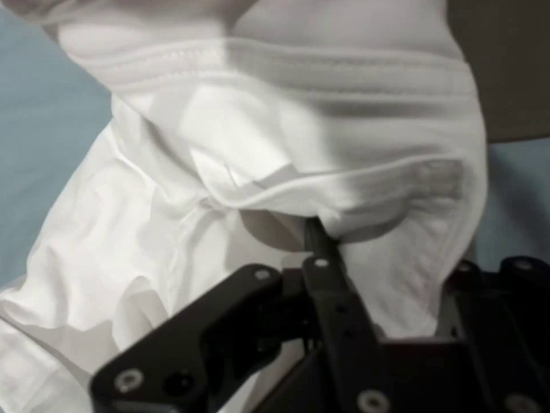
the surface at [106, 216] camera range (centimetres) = 26.0
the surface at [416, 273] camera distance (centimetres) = 12.4
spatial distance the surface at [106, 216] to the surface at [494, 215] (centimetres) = 21.7
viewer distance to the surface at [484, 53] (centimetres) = 18.5
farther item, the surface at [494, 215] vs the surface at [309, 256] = surface at [494, 215]
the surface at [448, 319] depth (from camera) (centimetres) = 9.8
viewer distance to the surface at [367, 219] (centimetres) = 14.0
